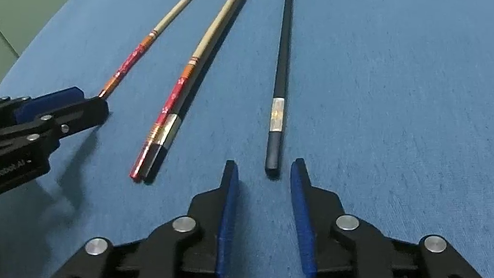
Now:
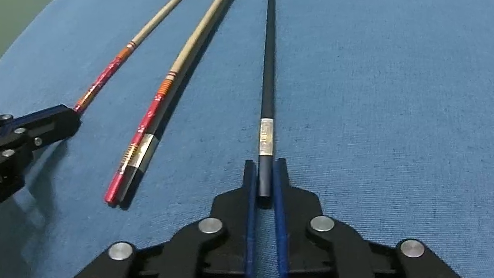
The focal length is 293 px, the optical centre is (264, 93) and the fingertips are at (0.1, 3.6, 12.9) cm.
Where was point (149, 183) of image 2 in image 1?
[172, 160]
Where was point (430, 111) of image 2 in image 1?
[439, 96]
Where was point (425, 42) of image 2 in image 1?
[435, 29]
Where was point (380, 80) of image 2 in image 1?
[391, 64]
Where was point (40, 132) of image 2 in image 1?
[67, 119]
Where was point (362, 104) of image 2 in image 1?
[373, 86]
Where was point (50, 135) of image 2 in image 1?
[77, 123]
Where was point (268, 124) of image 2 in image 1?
[279, 103]
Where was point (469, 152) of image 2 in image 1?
[477, 139]
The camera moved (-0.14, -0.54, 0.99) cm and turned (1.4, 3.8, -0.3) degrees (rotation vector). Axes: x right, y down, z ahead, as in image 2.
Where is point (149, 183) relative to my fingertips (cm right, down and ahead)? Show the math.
Same point in image 1: (172, 160)
Lens distortion: too large to triangulate
Estimated depth ~ 13.1 cm
Right of the camera ~ -5.6 cm
Down from the camera ~ 4.4 cm
From the fingertips = (right, down, depth) - fingertips = (-5.6, 4.4, 13.1) - (0.1, 3.6, 12.9) = (-5.7, 0.8, 0.2) cm
Between the fingers? no
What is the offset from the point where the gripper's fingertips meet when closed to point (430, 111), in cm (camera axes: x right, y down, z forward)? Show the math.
Same point in image 1: (439, 96)
Lens distortion: too large to triangulate
Estimated depth ~ 13.3 cm
Right of the camera ~ 8.6 cm
Down from the camera ~ 0.9 cm
From the fingertips = (right, down, depth) - fingertips = (8.6, 0.9, 13.3) - (0.1, 3.6, 12.9) = (8.5, -2.7, 0.4) cm
Between the fingers? no
